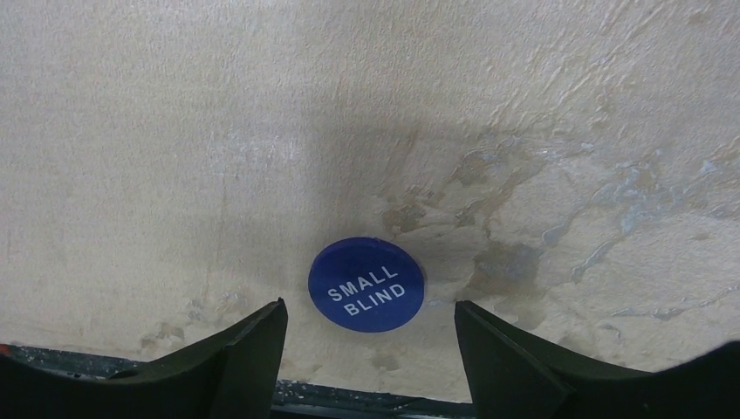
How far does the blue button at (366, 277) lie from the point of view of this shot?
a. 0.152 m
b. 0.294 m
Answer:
a
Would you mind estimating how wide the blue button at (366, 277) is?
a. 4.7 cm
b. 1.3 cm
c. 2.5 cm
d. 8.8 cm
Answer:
a
